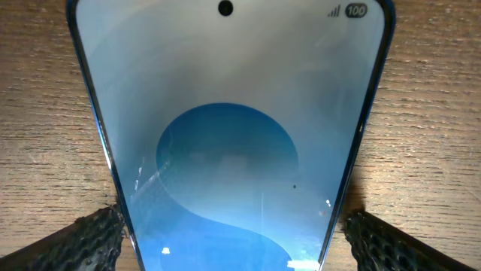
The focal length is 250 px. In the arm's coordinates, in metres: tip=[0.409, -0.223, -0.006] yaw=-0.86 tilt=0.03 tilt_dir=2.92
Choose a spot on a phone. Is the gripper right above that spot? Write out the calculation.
Phone: pixel (231, 83)
Spot straight below the gripper: (238, 222)
Offset right in the image ≈ -0.002 m
Offset up in the image ≈ 0.054 m
Image right, in the arm's axes = (cos(yaw), sin(yaw)) = (cos(-0.86), sin(-0.86)) = (0.652, -0.758)
Image up, in the arm's axes = (-sin(yaw), cos(yaw)) = (0.758, 0.652)
Move = offset right × image right + offset up × image up = -0.002 × (0.652, -0.758) + 0.054 × (0.758, 0.652) = (0.040, 0.037) m
New position = tip + move = (0.409, -0.223) + (0.040, 0.037) = (0.449, -0.186) m
Length of the move = √(0.040² + 0.037²) = 0.054 m
Lined up (within 0.02 m)? 0.054 ≥ 0.02, so no
